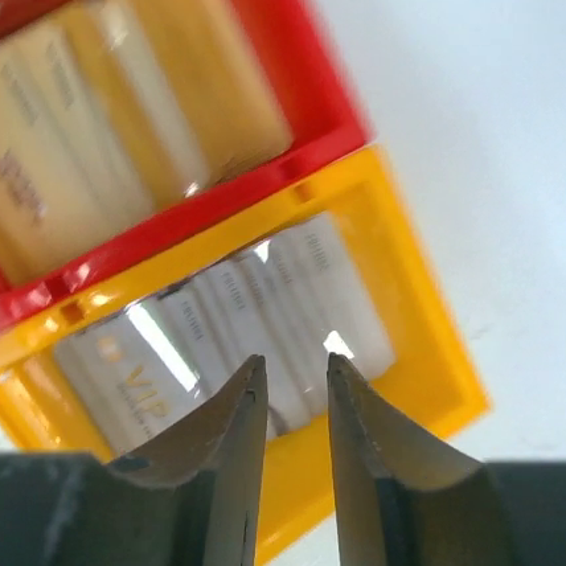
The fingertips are 11.7 centimetres off the tabletop.
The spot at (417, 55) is 0.0 centimetres above the tabletop.
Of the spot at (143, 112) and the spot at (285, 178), the spot at (285, 178) is higher.
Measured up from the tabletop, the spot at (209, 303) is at 2.2 centimetres.
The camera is 26.0 centimetres above the tabletop.
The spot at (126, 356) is 1.6 centimetres above the tabletop.
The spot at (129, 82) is 1.7 centimetres above the tabletop.
